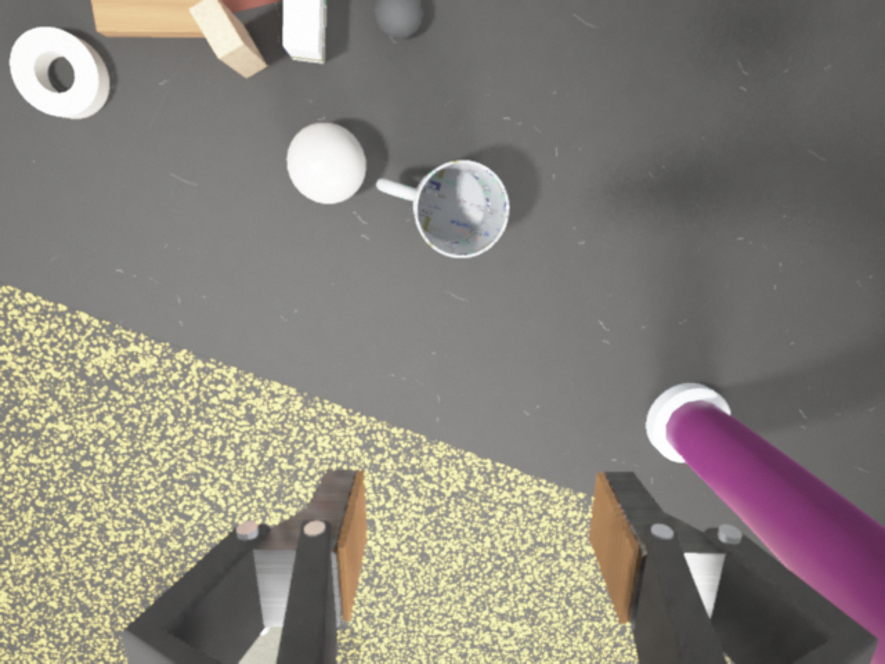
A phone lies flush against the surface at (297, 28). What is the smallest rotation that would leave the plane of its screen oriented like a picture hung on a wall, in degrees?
90

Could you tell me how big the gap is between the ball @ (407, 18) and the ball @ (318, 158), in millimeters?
86

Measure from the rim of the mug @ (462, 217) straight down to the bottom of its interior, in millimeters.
88

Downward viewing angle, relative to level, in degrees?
73

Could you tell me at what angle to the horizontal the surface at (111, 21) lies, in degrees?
0

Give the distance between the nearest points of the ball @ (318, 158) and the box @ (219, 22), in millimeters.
63

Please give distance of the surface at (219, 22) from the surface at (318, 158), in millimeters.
112

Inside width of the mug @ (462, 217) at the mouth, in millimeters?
74

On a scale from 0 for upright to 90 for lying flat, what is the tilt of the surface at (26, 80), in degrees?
89

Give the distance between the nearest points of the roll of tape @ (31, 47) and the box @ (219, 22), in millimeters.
102

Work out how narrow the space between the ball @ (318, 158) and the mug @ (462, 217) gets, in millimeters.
14

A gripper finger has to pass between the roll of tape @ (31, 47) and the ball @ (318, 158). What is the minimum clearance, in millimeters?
163

